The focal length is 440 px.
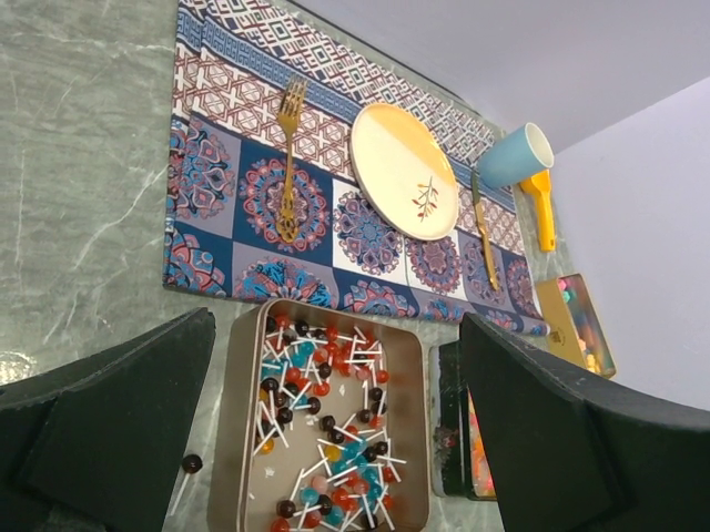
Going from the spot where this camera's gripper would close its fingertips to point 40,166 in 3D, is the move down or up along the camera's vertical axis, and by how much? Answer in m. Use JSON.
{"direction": "up", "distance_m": 0.095}

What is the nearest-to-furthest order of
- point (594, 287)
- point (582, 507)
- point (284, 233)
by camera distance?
point (582, 507) → point (284, 233) → point (594, 287)

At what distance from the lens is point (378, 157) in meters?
0.580

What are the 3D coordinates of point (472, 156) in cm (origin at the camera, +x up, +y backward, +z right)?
(19.7, -76.2, 20.8)

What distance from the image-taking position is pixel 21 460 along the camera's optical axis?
0.213ft

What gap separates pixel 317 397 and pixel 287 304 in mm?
107

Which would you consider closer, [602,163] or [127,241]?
[127,241]

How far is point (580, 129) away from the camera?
921 mm

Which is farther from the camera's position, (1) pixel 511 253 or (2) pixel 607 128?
(2) pixel 607 128

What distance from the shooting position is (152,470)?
0.348 feet

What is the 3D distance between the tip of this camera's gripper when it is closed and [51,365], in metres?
0.249

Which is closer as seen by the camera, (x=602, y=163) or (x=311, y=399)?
(x=311, y=399)

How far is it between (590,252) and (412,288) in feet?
1.881

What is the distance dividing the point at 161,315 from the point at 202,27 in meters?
0.317

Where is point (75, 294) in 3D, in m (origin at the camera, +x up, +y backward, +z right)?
(-0.019, -0.313, -0.202)

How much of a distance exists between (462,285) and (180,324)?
536 millimetres

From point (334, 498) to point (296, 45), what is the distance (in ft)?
1.708

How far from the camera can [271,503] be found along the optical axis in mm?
356

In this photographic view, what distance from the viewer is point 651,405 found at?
0.072 metres

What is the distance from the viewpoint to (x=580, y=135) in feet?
3.090

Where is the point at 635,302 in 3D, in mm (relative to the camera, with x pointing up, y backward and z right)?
(-65, -844, 553)

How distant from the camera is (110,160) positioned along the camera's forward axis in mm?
359

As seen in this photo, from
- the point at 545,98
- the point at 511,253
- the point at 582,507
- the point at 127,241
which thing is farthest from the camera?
the point at 545,98

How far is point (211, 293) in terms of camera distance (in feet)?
1.216

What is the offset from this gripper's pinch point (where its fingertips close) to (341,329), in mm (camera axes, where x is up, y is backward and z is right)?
(-44, -291, -7)

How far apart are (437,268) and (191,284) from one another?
34.5cm

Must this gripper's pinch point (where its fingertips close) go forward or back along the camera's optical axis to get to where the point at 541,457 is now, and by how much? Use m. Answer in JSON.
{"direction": "back", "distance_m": 0.065}
